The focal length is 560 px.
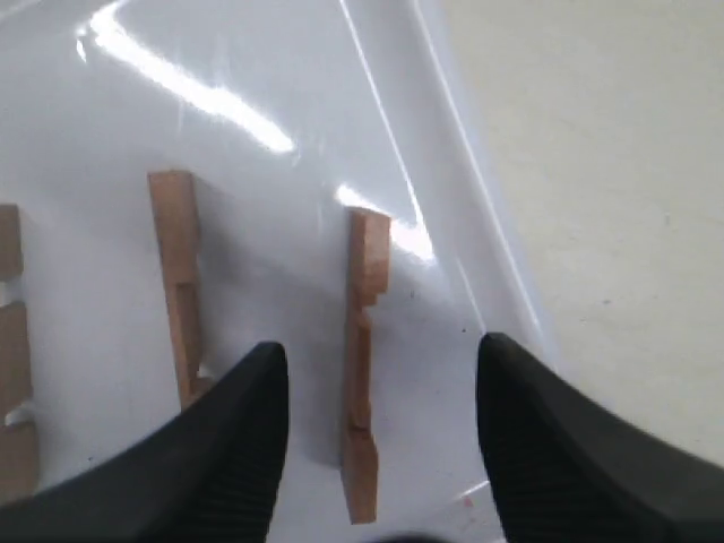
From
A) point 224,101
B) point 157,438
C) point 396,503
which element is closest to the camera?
point 157,438

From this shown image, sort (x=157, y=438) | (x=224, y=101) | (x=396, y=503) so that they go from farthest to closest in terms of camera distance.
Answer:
(x=396, y=503) → (x=224, y=101) → (x=157, y=438)

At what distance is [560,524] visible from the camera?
0.074 meters

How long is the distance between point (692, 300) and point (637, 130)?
0.053 metres

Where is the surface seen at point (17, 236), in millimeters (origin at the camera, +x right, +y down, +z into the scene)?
(-83, -3, 137)

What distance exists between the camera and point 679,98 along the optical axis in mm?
153

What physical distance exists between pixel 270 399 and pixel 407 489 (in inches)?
3.13

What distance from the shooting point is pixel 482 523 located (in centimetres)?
16.6

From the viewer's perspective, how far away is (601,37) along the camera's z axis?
0.147 m

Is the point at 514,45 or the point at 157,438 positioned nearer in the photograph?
the point at 157,438

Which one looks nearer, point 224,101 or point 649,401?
point 224,101

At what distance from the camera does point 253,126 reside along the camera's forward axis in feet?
0.456

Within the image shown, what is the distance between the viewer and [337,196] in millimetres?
145

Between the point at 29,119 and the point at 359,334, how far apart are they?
0.093m

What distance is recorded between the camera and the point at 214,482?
69mm

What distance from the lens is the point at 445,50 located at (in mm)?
141

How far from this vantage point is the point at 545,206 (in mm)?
153

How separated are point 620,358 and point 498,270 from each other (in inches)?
1.84

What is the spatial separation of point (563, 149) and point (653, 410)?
0.083 metres

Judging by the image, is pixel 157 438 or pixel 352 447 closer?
pixel 157 438

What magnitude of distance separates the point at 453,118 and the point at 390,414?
3.27 inches

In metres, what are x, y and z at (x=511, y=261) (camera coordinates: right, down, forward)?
(0.041, 0.004, 0.153)

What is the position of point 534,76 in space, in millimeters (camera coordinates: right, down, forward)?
(45, -45, 147)
